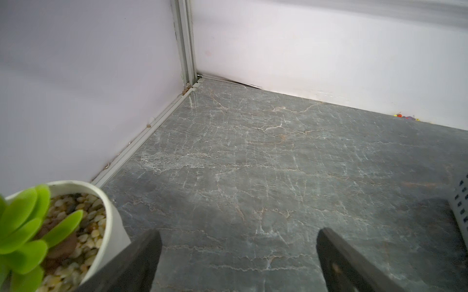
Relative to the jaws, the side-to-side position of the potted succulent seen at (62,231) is 3.9 in left.
